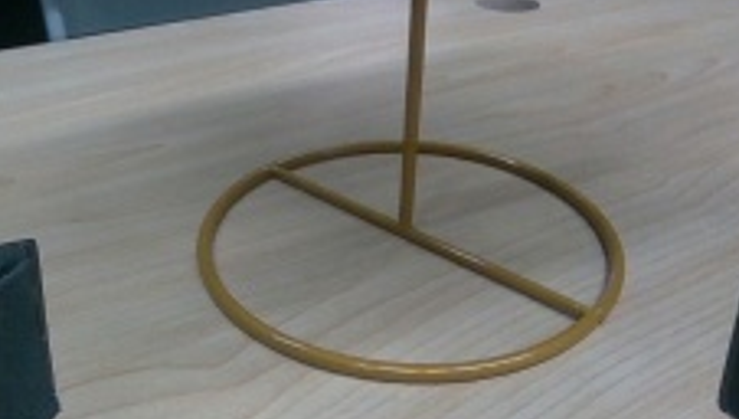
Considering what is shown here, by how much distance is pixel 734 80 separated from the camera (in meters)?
0.439

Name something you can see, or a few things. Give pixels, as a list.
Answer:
- yellow wire stand (413,256)

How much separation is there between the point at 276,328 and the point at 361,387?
38mm

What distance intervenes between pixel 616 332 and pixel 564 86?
222 mm

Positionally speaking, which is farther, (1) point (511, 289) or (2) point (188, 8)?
(2) point (188, 8)

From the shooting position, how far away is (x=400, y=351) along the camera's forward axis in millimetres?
224

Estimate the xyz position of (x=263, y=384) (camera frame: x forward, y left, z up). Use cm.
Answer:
(20.9, 3.2, -5.3)

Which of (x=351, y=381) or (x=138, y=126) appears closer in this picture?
(x=351, y=381)

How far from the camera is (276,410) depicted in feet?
0.659

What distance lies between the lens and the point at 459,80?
433mm

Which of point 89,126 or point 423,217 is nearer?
point 423,217

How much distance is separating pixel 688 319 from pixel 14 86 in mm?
378

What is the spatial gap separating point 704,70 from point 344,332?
33.2cm

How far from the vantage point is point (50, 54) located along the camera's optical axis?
46.3 cm

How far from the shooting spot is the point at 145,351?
22.1 centimetres

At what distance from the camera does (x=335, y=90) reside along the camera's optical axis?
1.368ft

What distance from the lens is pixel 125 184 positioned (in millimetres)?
315

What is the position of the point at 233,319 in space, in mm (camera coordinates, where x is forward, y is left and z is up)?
(233, 45, -37)
